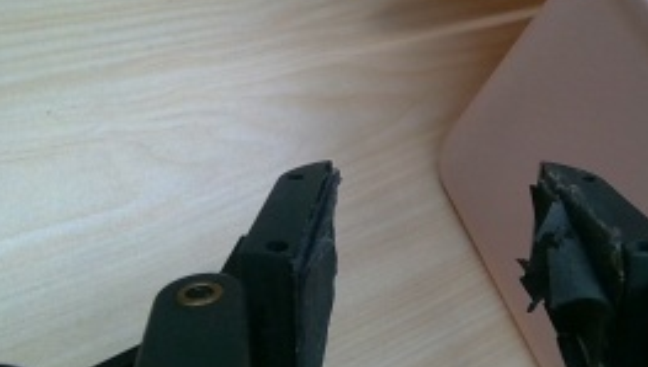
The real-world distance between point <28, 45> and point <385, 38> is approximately 14.9 cm.
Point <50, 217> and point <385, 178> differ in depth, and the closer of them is point <50, 217>.
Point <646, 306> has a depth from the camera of 7.0 cm.
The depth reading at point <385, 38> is 25.7 cm.
